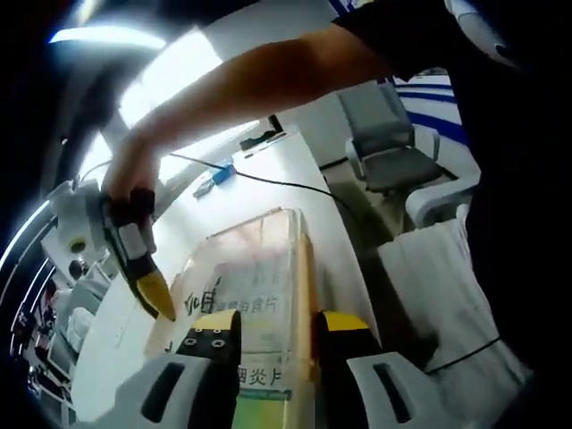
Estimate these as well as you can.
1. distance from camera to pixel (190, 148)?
208.3 centimetres.
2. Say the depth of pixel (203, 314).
14.7 centimetres.
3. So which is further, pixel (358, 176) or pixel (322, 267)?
Pixel (358, 176).
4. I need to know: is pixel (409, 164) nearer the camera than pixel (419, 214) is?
No.
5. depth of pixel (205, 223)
57.1 centimetres.
